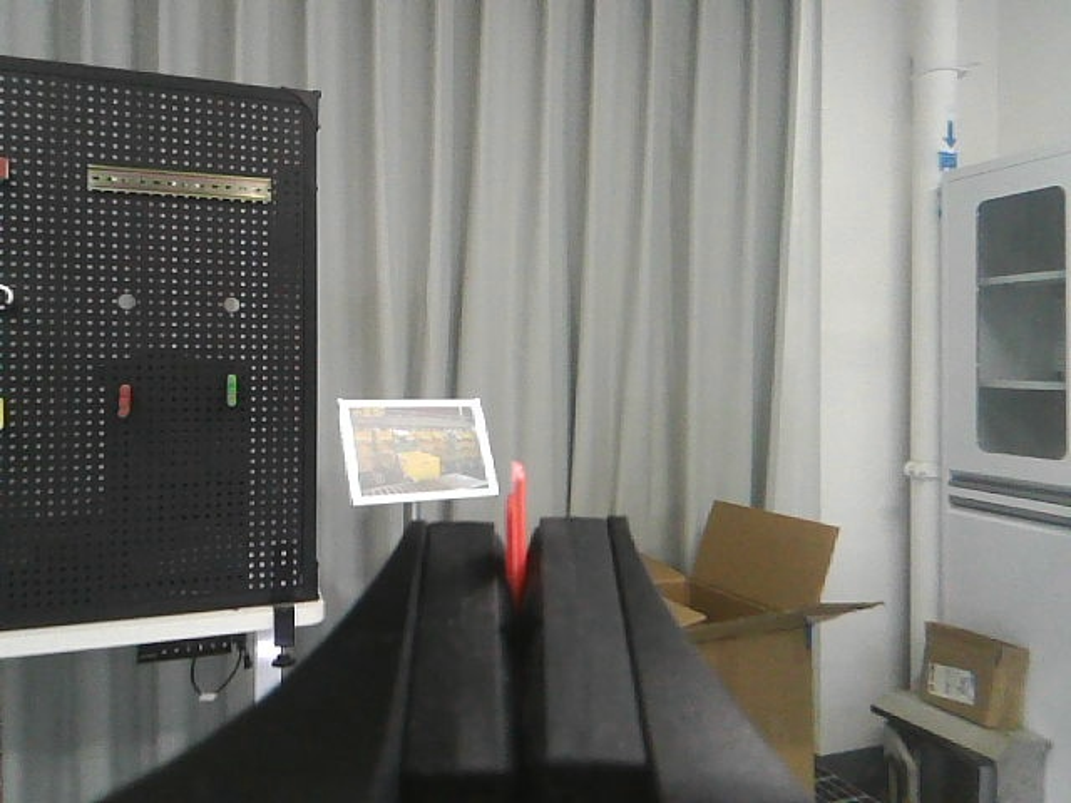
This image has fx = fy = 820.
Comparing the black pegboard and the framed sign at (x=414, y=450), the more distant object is the framed sign.
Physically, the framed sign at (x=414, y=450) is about thirty centimetres in length.
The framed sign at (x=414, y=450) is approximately twenty centimetres in width.
